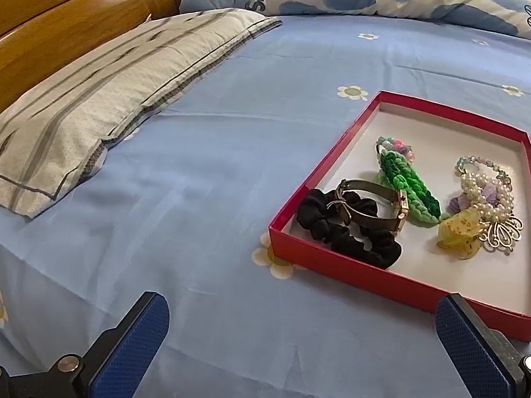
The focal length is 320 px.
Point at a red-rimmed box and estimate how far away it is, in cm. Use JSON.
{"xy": [511, 294], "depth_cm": 20.2}
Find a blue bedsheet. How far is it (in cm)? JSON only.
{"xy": [315, 395], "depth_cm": 16.3}
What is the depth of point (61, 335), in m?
0.181
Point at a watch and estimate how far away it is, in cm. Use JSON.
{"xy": [393, 224], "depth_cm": 23.8}
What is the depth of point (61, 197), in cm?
29.4
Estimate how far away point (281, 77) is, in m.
0.501
